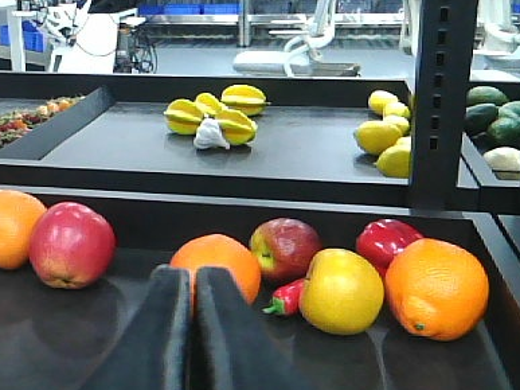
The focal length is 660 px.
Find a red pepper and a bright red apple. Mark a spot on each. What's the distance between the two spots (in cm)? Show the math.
Red pepper: at (386, 237), depth ≈ 73.2 cm
Bright red apple: at (284, 245), depth ≈ 73.1 cm
Gap across the image ≈ 11.2 cm
Depth gap = 73.2 − 73.1 = 0.1 cm
Total distance = √(gap across the image² + depth gap²) = √(11.2² + 0.1²) = 11.2 cm
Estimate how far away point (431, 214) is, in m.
0.785
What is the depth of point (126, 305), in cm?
72.7
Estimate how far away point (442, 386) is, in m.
0.582
